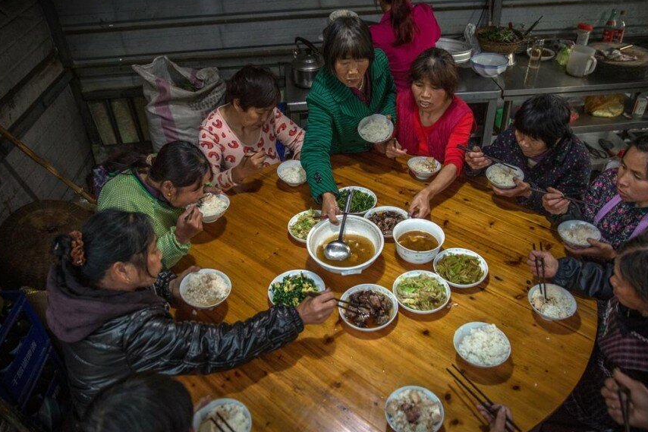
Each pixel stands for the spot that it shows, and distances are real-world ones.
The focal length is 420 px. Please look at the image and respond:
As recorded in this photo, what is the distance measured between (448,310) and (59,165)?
554cm

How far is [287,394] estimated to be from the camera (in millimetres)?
2091

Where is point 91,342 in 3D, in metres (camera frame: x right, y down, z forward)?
(-1.11, 0.60, 2.10)

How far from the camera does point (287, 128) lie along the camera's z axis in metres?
4.20

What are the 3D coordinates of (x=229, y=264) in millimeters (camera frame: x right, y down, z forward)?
(-613, 316, 2811)

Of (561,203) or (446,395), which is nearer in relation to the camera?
(446,395)

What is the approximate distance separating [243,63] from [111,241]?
4900 mm

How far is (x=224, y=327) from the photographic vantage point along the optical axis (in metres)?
2.24

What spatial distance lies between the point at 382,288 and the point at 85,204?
13.2 feet

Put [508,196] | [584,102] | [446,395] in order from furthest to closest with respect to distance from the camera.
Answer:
1. [584,102]
2. [508,196]
3. [446,395]

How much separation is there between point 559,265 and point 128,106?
6214mm

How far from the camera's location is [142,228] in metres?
2.22

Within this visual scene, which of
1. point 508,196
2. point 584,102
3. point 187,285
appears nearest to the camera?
point 187,285

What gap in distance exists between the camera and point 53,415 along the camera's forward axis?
10.3 feet

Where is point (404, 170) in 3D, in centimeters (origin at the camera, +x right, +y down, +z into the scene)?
(68, -39, 356)

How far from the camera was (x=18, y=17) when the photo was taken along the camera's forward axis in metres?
5.19

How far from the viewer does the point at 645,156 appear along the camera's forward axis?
8.37ft

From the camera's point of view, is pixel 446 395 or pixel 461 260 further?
pixel 461 260

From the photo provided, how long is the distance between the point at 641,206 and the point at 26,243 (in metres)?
4.83

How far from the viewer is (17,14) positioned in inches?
203

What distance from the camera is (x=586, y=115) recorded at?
5.81 m

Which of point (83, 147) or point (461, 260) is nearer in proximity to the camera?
point (461, 260)

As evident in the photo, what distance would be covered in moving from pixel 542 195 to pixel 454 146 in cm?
76
